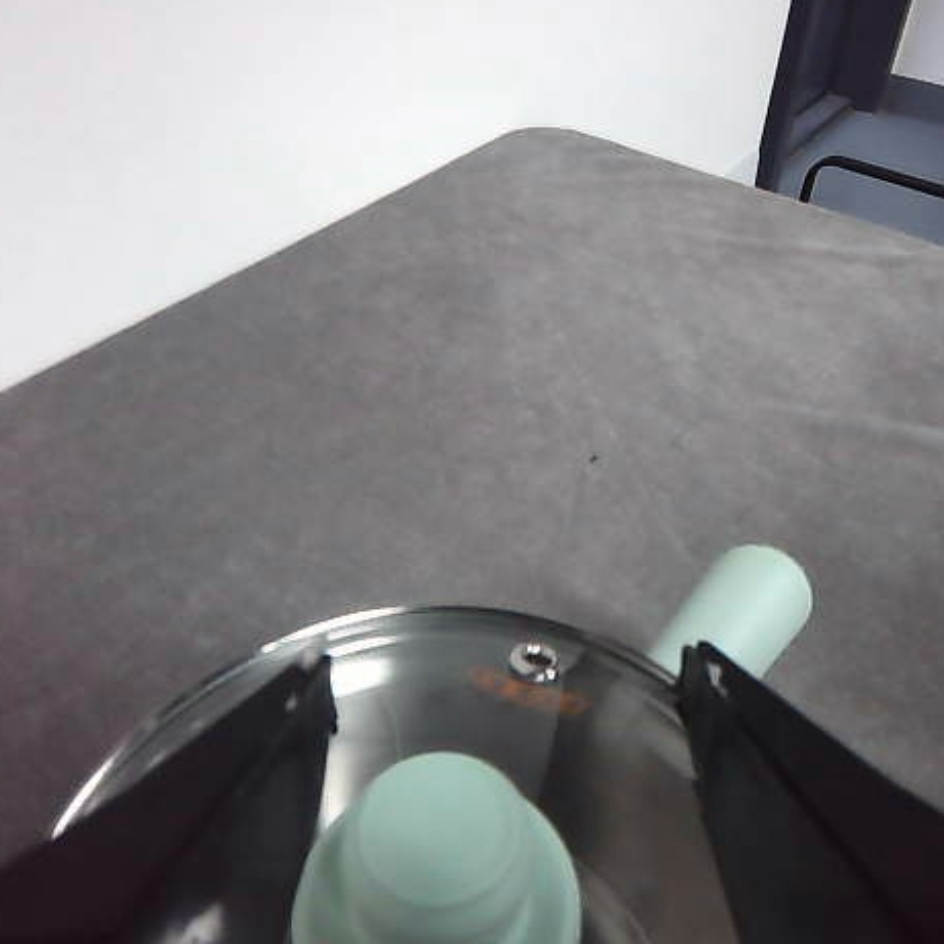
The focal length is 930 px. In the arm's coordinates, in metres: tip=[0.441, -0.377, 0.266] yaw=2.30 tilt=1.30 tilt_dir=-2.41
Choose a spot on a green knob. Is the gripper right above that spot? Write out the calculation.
Green knob: pixel (434, 862)
Going straight down, the gripper lands at: (519, 856)
Offset right in the picture: about -0.013 m
Offset up in the picture: about -0.001 m
Picture right, in the arm's axes = (cos(yaw), sin(yaw)) = (cos(2.30), sin(2.30)) = (-0.666, 0.746)
Picture up, in the arm's axes = (-sin(yaw), cos(yaw)) = (-0.746, -0.666)
Move = offset right * picture right + offset up * picture up = -0.013 * (-0.666, 0.746) + (-0.001) * (-0.746, -0.666) = (0.009, -0.009) m
Target = tip + move = (0.441, -0.377) + (0.009, -0.009) = (0.450, -0.386) m
Distance to move = sqrt(0.009^2 + (-0.009)^2) = 0.013 m
Lined up (within 0.02 m)? 0.013 < 0.02, so yes
